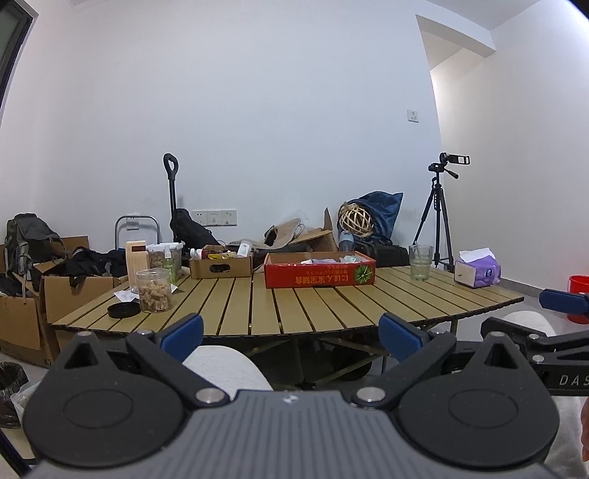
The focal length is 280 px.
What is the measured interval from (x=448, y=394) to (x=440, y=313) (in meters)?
0.563

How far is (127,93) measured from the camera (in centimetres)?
131.2

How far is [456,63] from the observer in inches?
89.25

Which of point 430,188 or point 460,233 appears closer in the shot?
point 430,188

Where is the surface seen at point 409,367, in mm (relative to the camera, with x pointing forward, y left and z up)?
(70, -35, -35)

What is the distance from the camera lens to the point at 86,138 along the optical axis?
4.255 ft

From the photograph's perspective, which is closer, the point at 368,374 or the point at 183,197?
the point at 368,374

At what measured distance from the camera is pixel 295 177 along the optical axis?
1.540 meters

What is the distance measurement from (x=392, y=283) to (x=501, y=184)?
219.6cm

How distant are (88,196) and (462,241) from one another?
3359 millimetres

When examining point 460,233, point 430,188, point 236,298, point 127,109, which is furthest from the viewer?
point 460,233

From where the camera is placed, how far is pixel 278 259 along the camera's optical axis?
99.9 cm

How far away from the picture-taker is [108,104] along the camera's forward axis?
1295mm

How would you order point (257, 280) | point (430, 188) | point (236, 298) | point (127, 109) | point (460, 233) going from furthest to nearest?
point (460, 233) > point (430, 188) > point (127, 109) > point (257, 280) > point (236, 298)

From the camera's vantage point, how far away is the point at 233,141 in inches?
57.73

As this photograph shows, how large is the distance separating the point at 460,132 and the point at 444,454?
3334mm

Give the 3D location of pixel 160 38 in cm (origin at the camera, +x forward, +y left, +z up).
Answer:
(128.3, 88.0, 140.5)

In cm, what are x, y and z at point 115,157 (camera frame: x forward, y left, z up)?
(135.6, 107.6, 55.1)

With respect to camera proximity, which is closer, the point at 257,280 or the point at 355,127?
the point at 257,280

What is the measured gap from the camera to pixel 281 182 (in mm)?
1531

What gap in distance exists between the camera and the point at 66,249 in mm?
1265

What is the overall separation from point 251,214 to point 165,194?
51.8 centimetres

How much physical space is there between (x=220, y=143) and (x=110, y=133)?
73.5cm
